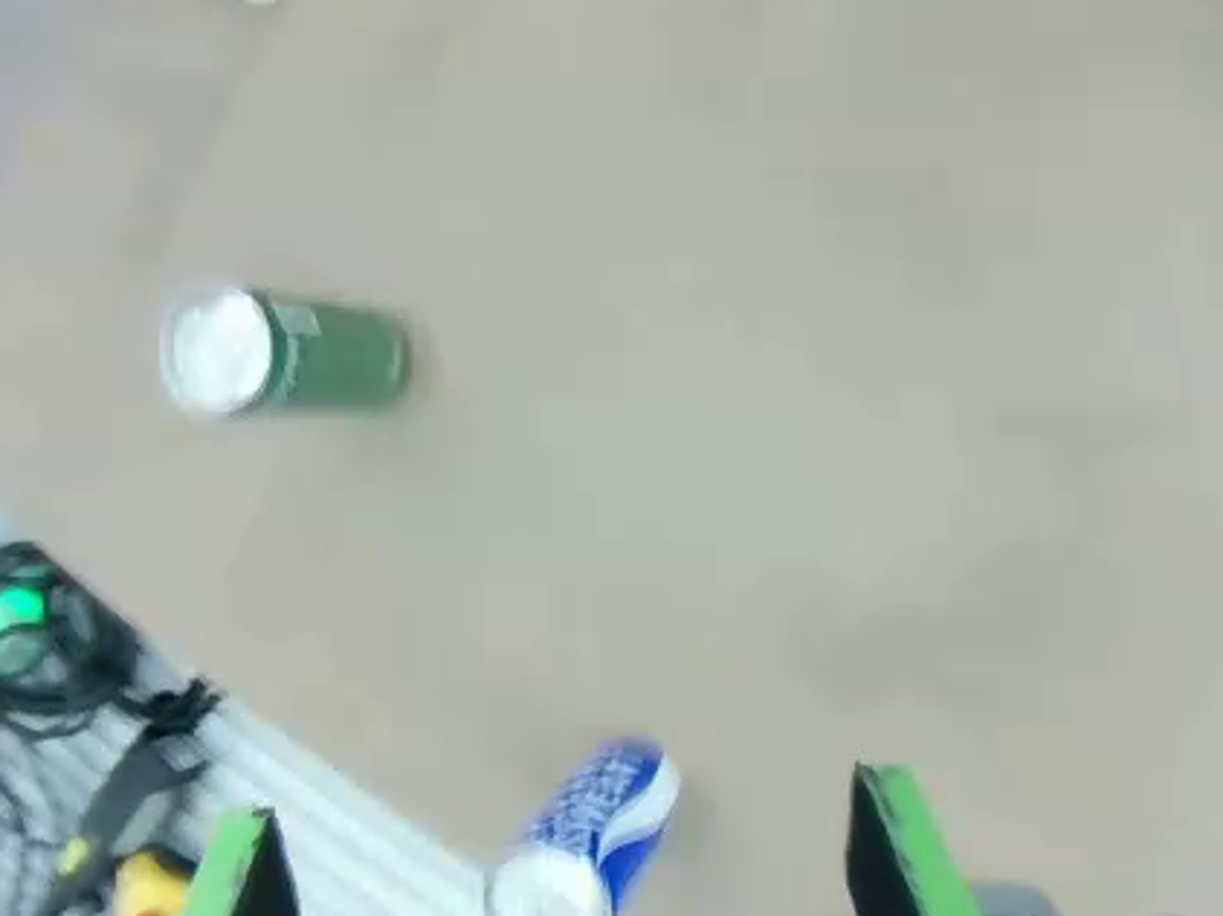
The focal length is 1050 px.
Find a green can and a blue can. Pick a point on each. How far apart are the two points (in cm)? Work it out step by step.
Green can: at (239, 352), depth ≈ 38.5 cm
Blue can: at (560, 888), depth ≈ 37.0 cm
Offset in the image plane ≈ 23.5 cm
Depth offset = 38.5 - 37.0 = 1.5 cm
Total distance = √(offset in the image plane² + depth offset²) = √(23.5² + 1.5²) = 23.5 cm
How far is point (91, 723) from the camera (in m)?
0.74
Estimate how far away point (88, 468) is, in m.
0.57
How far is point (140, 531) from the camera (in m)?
0.56
